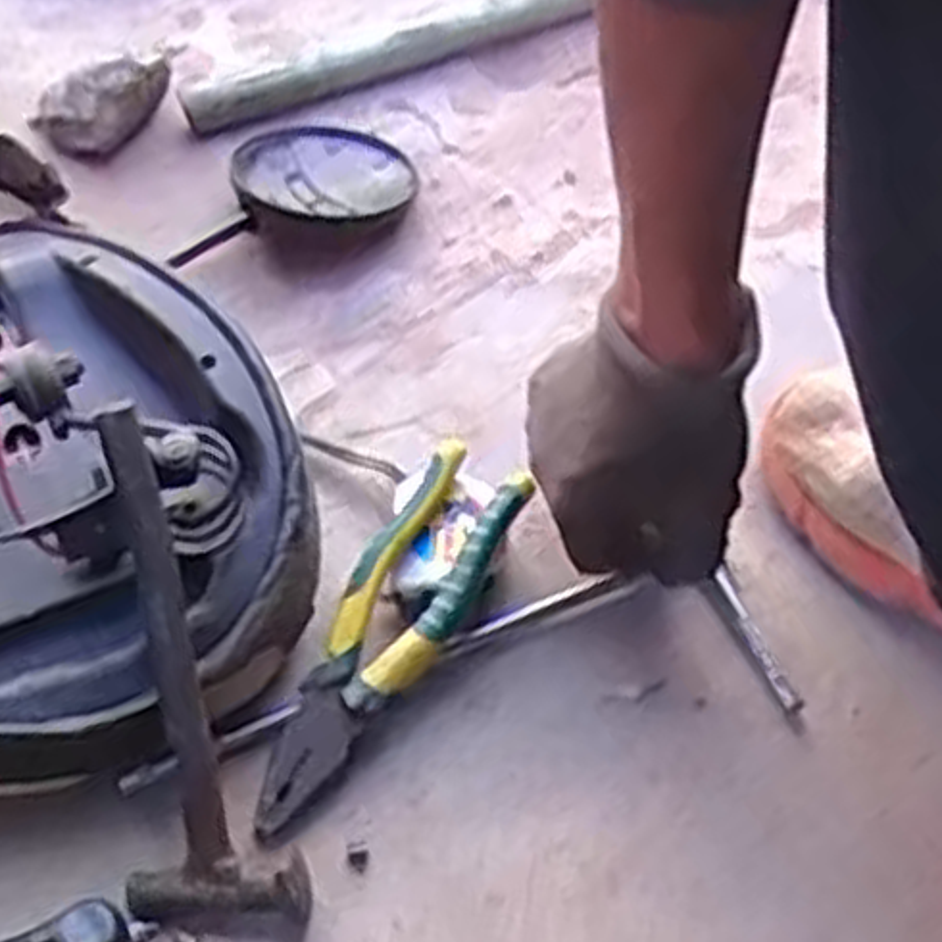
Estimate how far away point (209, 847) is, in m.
0.556
